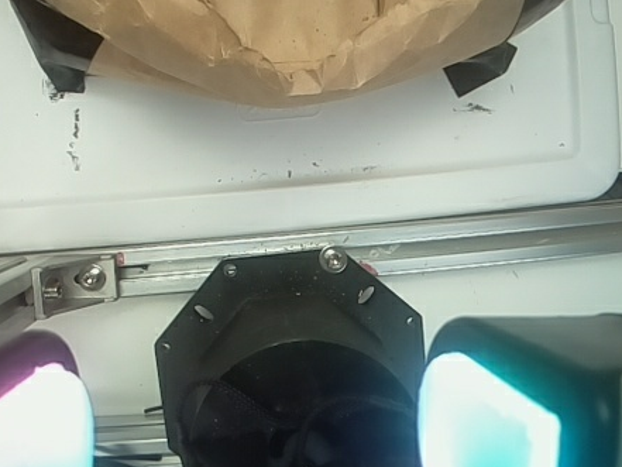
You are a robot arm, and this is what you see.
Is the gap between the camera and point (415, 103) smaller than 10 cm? No
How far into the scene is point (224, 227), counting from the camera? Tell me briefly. 27.3 cm.
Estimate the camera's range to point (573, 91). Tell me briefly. I'd say 29.0 cm.
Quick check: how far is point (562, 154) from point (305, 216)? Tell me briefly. ~15.8 cm
